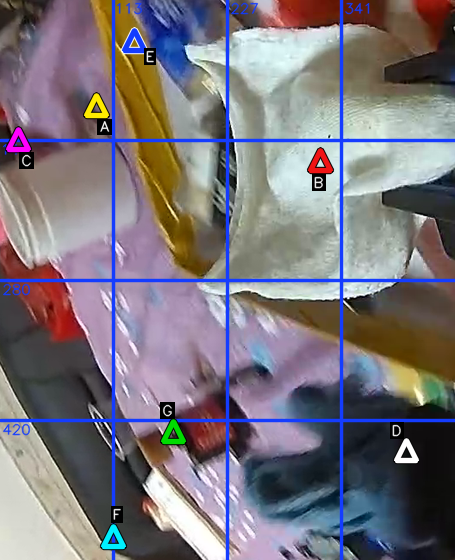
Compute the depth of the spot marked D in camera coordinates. 13.0 centimeters
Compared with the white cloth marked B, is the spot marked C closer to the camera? Nope
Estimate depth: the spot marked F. 178.2 centimeters
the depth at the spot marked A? 41.8 centimeters
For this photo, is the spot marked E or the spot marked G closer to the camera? The spot marked E
